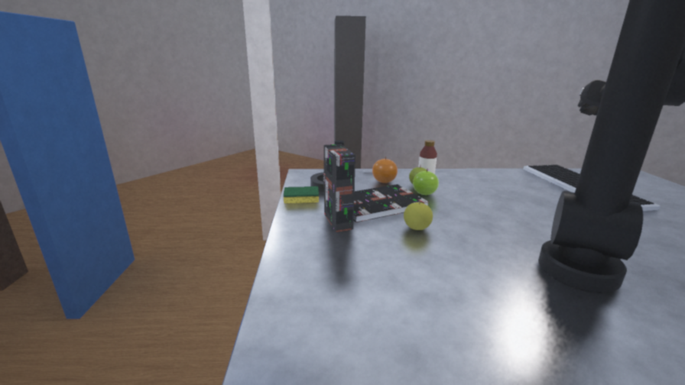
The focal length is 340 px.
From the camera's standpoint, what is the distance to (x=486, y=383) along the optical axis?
40.5 cm

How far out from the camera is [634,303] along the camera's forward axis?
54.2 centimetres

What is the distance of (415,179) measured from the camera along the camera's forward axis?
941 millimetres

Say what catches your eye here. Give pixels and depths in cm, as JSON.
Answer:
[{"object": "box", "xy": [339, 186], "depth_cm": 70.9}, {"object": "book", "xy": [382, 202], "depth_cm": 86.7}, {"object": "bottle", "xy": [428, 156], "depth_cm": 103.4}, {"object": "sponge", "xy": [300, 195], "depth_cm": 88.2}]

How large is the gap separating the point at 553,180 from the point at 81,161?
209.9 centimetres

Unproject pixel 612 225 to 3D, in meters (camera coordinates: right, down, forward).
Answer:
(0.425, 0.052, 0.534)

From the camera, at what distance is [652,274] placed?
0.616 m

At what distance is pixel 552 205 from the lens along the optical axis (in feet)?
2.959

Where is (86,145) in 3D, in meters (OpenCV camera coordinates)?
(-1.332, -0.244, 1.762)

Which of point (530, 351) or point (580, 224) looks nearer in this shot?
point (530, 351)

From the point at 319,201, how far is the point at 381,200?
0.540ft

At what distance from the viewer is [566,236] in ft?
1.867

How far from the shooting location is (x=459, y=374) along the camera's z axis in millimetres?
416

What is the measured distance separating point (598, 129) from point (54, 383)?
198.8cm

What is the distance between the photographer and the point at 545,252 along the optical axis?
2.028 feet

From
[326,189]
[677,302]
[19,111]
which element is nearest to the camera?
[677,302]

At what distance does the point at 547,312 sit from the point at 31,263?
111.18 inches

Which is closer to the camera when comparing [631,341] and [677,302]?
[631,341]
